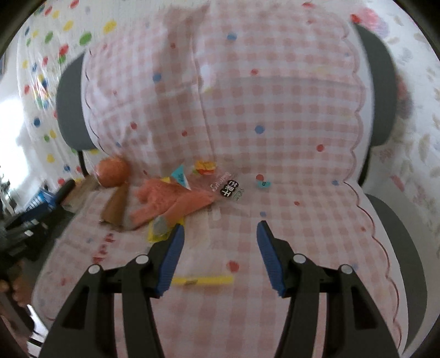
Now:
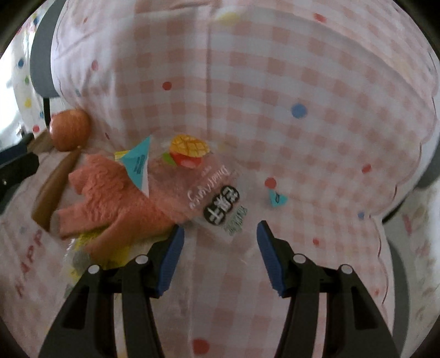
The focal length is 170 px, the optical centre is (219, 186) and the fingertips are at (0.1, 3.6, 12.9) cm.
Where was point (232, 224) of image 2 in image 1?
[236, 196]
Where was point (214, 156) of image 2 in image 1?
[220, 168]
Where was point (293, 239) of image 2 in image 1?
[279, 205]
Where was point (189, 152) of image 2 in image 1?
[206, 168]
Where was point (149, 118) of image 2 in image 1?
[176, 154]
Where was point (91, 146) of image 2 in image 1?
[132, 182]
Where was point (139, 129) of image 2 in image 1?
[172, 162]
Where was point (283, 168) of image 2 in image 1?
[264, 165]
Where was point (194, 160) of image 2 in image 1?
[210, 171]
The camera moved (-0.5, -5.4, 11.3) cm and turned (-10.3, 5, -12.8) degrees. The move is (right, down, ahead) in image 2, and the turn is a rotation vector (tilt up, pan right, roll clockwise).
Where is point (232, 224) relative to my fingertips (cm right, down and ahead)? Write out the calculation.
Match in image 1: (236, 196)
Lens distortion: small
Without the rotation = (236, 196) rotated by (10.3, -5, 12.8) degrees = (222, 167)
Disparity in y = 167 - 224 = -57 px
Pixels from centre = 167 - 186 = -19 px
Depth = (focal length × move down - pixels from centre × move ahead) / disparity = (170 × (-5.4) - (-19) × 11.3) / (-57) = (-918 - (-214.7)) / (-57) = -703.3 / (-57) = 12.3 cm
Right of the camera = (x - centre x) × depth / focal length = (232 - 219) × 12.3 / 170 = 0.9 cm
Down from the camera = (y - centre y) × depth / focal length = (224 - 186) × 12.3 / 170 = 2.7 cm
From the fingertips = (right, down, depth) - fingertips = (0.9, 2.7, 12.3) - (0.1, 3.6, 12.9) = (0.8, -0.9, -0.6) cm
Between the fingers? yes
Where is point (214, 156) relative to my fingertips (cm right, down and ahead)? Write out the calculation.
Match in image 1: (220, 168)
Lens distortion: small
Without the rotation = (220, 168) rotated by (10.3, -5, 12.8) degrees = (213, 135)
Disparity in y = 135 - 156 = -21 px
Pixels from centre = 135 - 186 = -51 px
Depth = (focal length × move down - pixels from centre × move ahead) / disparity = (170 × (-5.4) - (-51) × 11.3) / (-21) = (-918 - (-576.3)) / (-21) = -341.7 / (-21) = 16.3 cm
Right of the camera = (x - centre x) × depth / focal length = (214 - 219) × 16.3 / 170 = -0.5 cm
Down from the camera = (y - centre y) × depth / focal length = (156 - 186) × 16.3 / 170 = -2.9 cm
From the fingertips = (right, down, depth) - fingertips = (-0.5, -2.9, 16.3) - (0.1, 3.6, 12.9) = (-0.6, -6.5, 3.4) cm
Between the fingers? no
